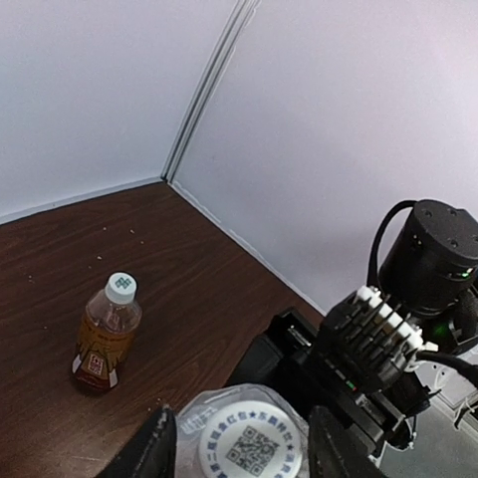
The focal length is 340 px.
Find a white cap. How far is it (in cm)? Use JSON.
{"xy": [120, 289], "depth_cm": 31.8}
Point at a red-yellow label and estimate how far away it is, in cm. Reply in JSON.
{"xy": [103, 349], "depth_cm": 34.1}
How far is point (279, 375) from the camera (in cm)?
17.8
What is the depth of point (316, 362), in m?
0.173
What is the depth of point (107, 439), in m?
0.353
